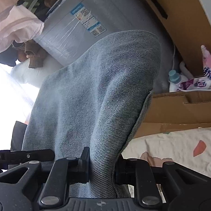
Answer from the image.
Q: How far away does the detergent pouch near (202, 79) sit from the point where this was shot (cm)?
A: about 65.4 cm
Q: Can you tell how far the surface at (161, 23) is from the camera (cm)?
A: about 87.8 cm
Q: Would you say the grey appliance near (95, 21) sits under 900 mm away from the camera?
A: yes
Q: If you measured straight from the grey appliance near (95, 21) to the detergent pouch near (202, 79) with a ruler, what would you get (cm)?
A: about 50.7 cm
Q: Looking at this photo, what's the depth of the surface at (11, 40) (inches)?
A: about 30.4 in
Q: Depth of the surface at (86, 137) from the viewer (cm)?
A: about 14.2 cm
